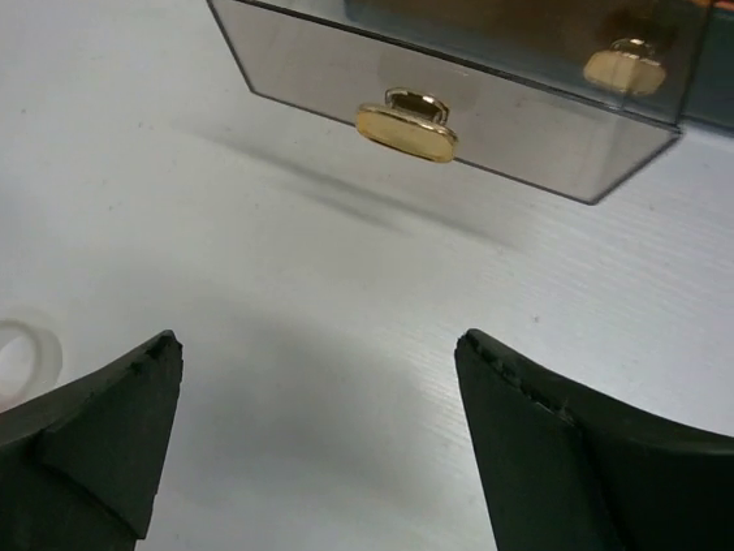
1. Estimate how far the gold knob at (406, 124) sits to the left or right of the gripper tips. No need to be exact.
Roughly 3 cm right for the gold knob at (406, 124).
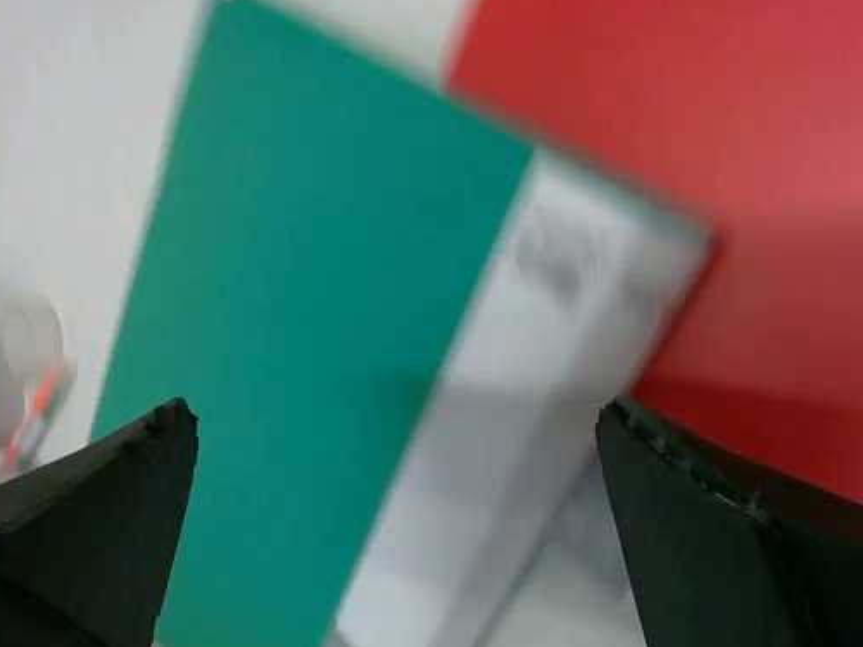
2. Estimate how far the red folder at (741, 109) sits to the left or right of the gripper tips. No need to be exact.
Roughly 10 cm right for the red folder at (741, 109).
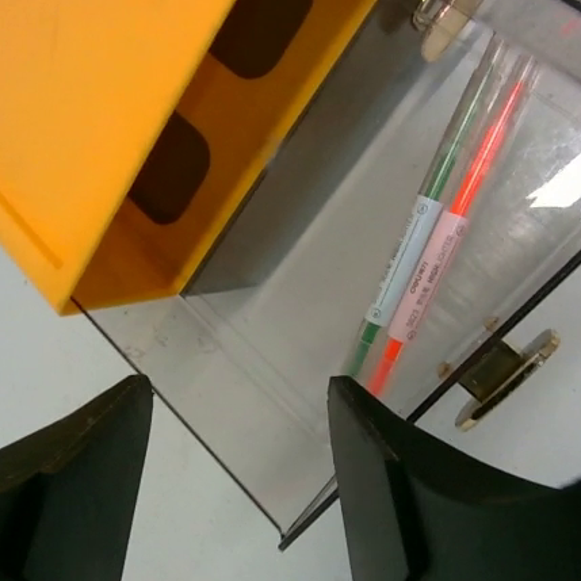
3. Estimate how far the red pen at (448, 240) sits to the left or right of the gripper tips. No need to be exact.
Roughly 7 cm right for the red pen at (448, 240).
